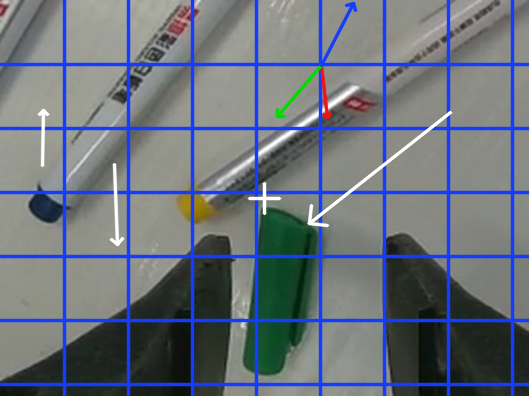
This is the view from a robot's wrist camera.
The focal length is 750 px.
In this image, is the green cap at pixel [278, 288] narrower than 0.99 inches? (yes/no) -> Yes.
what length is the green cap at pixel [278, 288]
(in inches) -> Around 1.6 inches.
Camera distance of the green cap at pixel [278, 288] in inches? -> Around 7.2 inches.
